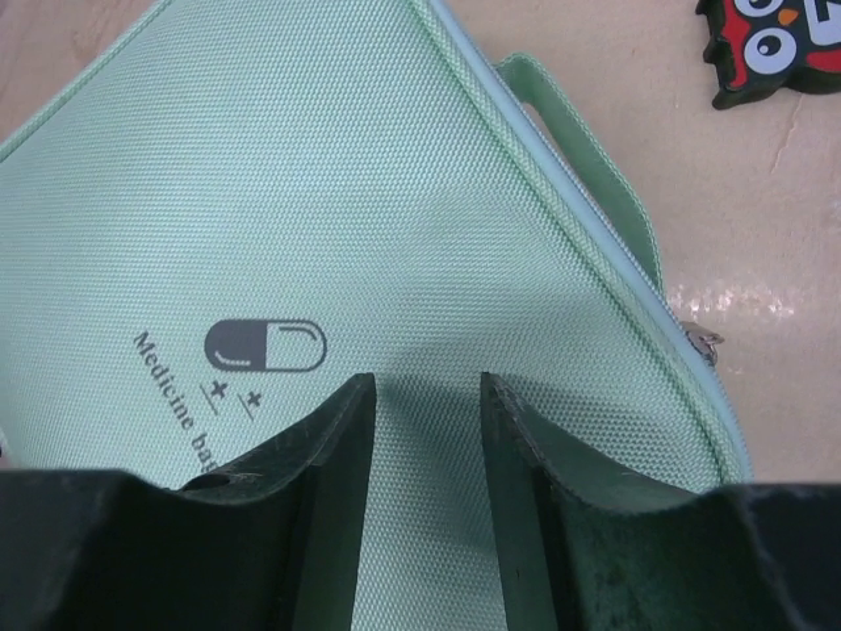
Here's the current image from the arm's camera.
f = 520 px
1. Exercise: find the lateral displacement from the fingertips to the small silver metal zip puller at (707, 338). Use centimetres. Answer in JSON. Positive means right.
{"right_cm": 11.7}
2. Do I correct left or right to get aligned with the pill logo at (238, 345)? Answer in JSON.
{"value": "left"}
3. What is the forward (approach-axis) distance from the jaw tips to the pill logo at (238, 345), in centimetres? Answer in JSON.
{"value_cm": 1.7}
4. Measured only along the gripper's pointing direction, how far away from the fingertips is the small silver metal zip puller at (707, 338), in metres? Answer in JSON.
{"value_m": 0.052}
